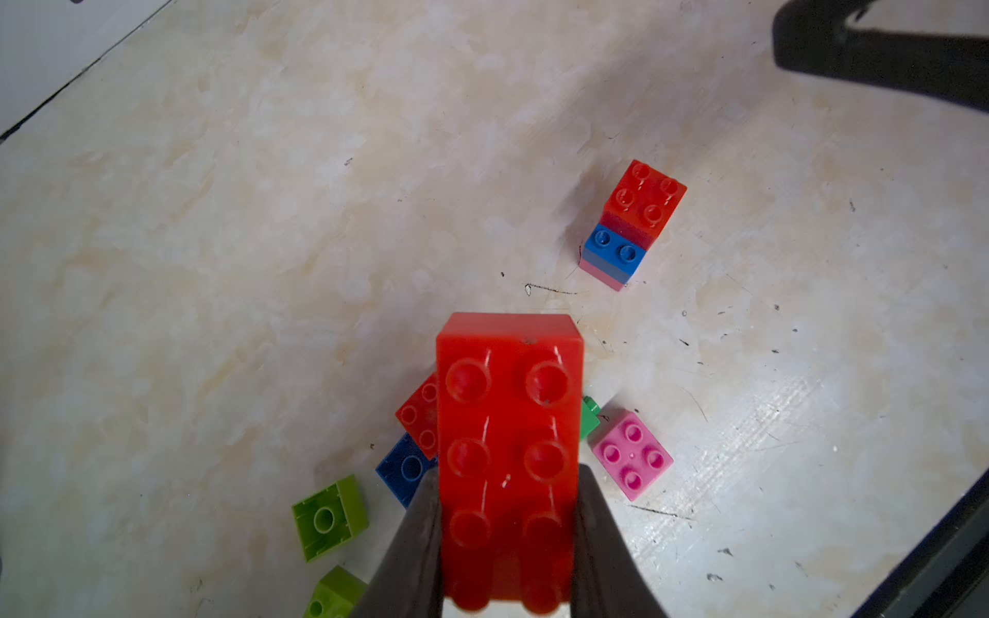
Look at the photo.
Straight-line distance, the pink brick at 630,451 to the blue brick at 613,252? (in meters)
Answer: 0.105 metres
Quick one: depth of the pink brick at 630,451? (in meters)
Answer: 0.192 metres
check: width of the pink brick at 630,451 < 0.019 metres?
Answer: no
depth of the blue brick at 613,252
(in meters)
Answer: 0.196 metres
